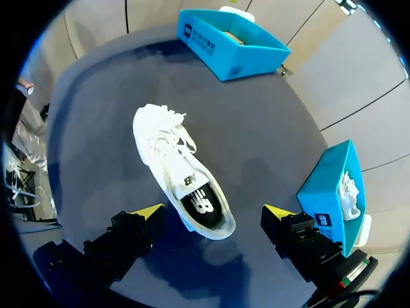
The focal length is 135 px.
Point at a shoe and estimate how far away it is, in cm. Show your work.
Location: (172, 164)
Endpoints: (158, 184), (201, 164)
Size in the image = √((201 - 158)² + (184 - 164)²) = 47 px
True size ≈ 7.0 cm
Distance = focal length × true size / size in the image = 135 × 7.0 / 47 = 20.1 cm
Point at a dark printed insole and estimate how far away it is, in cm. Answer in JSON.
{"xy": [199, 203], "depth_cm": 23.6}
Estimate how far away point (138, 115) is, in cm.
22.6
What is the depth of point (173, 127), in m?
0.222
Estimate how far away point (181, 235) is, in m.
0.245
